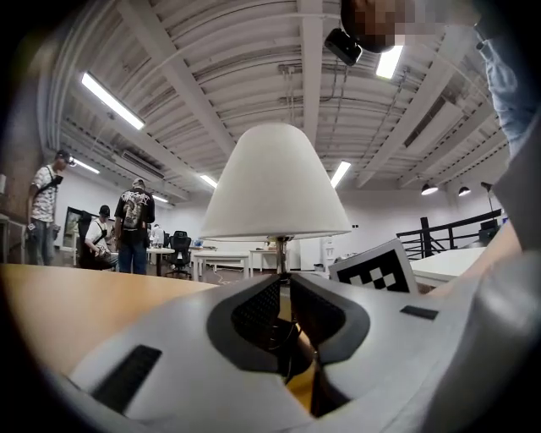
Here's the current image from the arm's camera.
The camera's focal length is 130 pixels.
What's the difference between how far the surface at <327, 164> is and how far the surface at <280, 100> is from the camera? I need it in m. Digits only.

1.50

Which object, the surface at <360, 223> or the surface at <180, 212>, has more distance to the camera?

surface at <180, 212>

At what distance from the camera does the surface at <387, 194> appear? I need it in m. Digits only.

3.26

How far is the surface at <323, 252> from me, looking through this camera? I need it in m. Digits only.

3.19

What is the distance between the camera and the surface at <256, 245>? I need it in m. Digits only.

3.57

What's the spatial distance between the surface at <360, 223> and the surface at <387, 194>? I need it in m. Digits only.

1.42

